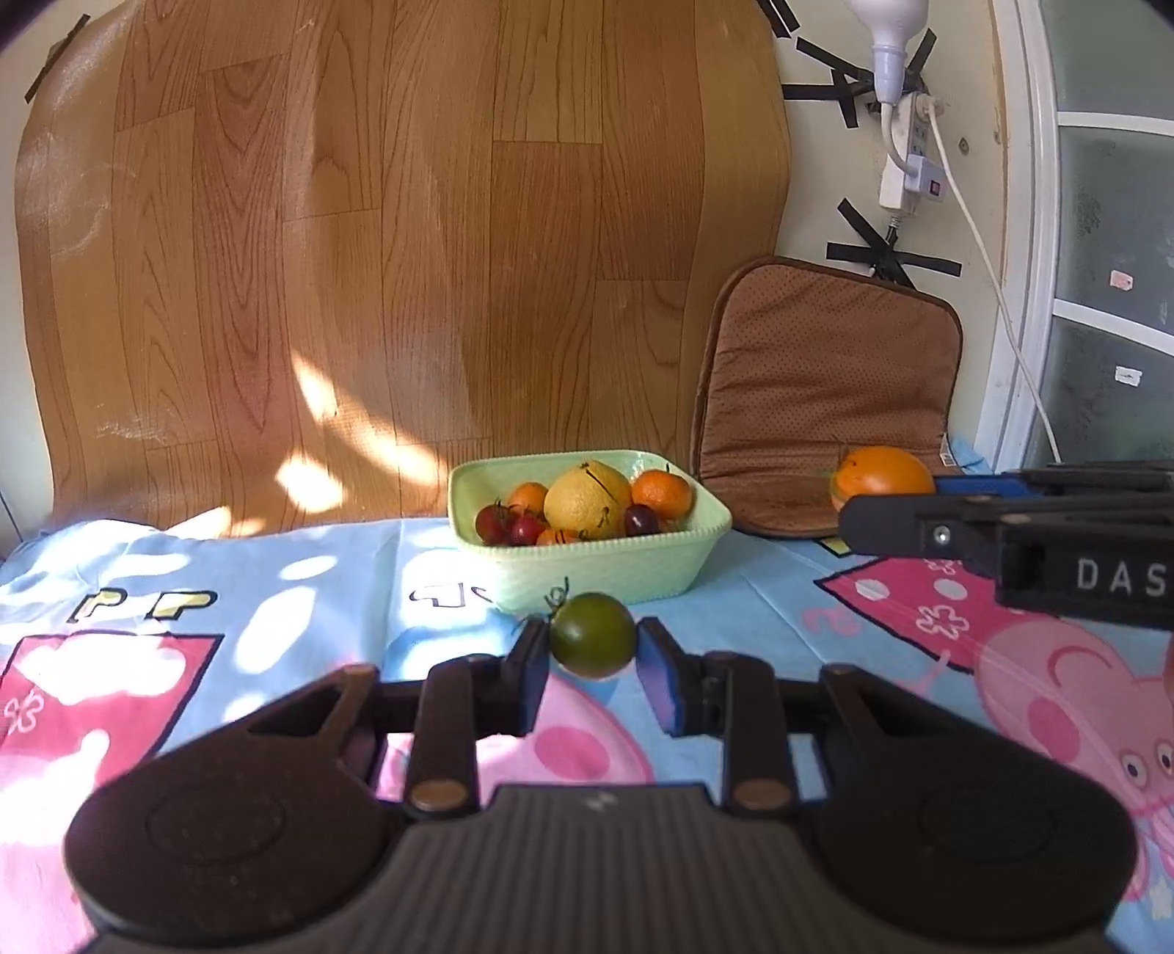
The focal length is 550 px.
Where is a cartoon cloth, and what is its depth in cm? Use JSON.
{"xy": [197, 614], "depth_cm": 29.6}
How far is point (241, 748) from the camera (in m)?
0.06
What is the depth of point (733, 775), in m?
0.06
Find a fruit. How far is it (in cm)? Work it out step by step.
Location: (593, 627)
Edges: (593, 593), (593, 679)
Apparent size = 679 - 593 = 86 px
Actual size: about 2.5 cm
Depth = focal length * actual size / apparent size = 550 * 2.5 / 86 = 16.0 cm
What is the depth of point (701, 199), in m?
0.42
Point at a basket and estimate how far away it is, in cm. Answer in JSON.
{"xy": [633, 568], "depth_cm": 32.2}
